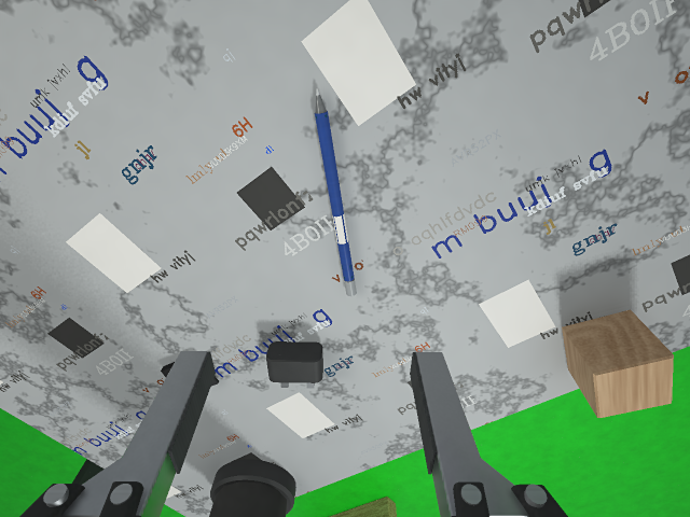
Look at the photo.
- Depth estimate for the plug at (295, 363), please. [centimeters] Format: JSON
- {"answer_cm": 30.8}
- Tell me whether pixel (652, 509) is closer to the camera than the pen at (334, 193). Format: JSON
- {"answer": false}
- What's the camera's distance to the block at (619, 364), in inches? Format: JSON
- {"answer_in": 10.5}
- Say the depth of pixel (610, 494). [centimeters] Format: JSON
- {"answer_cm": 191.0}
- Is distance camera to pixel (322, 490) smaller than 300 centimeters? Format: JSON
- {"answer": true}
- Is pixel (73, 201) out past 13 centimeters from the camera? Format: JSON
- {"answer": true}
